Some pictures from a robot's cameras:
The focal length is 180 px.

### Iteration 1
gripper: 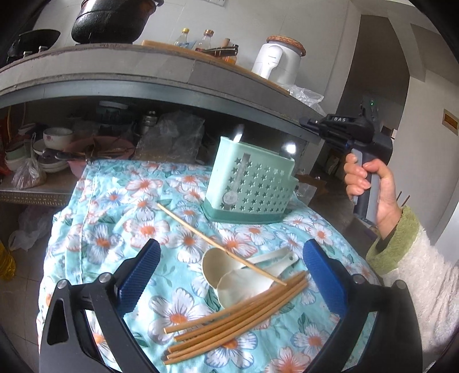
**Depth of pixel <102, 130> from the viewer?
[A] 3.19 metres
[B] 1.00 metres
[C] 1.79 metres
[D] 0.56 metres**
D


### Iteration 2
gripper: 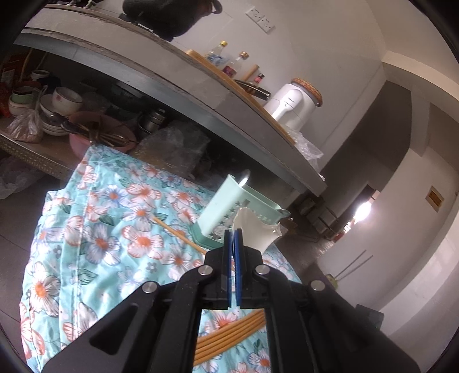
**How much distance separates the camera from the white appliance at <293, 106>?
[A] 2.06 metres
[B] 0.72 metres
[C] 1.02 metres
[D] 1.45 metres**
B

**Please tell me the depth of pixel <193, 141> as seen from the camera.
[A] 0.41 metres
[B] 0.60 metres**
B

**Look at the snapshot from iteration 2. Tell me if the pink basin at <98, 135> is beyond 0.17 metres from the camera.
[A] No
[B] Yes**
B

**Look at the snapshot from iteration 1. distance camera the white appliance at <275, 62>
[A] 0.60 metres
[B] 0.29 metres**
A

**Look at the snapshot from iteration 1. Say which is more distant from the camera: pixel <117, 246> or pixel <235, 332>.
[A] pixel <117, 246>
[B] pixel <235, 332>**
A

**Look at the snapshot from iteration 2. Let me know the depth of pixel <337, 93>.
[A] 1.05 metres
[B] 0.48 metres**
A

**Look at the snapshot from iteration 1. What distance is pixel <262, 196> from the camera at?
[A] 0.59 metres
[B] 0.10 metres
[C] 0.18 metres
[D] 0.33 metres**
D

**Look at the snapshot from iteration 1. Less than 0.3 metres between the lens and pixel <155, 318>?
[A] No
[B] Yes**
B

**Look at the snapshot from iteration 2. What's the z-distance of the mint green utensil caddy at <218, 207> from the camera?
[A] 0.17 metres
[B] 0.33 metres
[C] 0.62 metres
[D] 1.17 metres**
B

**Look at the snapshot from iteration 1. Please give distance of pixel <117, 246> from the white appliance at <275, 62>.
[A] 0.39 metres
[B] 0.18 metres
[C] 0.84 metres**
C

